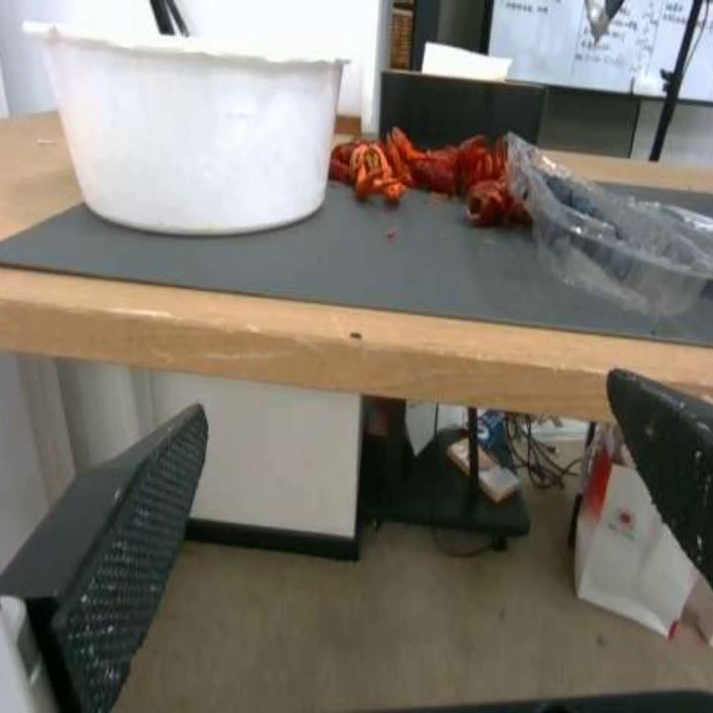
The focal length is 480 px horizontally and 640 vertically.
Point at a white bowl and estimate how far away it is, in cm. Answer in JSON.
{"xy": [190, 128], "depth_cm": 29.3}
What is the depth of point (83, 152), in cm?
31.7
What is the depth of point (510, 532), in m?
1.203
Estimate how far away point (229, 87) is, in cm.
28.6
